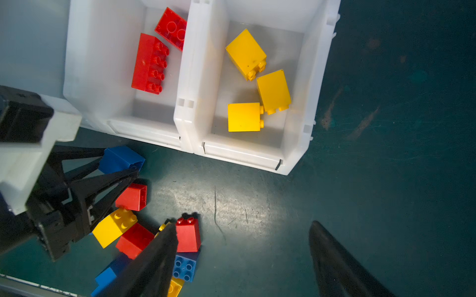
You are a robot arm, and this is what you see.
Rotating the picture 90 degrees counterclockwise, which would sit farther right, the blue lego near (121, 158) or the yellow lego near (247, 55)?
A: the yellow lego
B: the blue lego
B
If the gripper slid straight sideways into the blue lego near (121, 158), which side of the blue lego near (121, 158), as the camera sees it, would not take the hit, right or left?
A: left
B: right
A
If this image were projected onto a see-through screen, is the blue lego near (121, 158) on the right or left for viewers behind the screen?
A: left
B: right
B
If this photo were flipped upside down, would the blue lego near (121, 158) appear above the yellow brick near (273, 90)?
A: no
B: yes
B
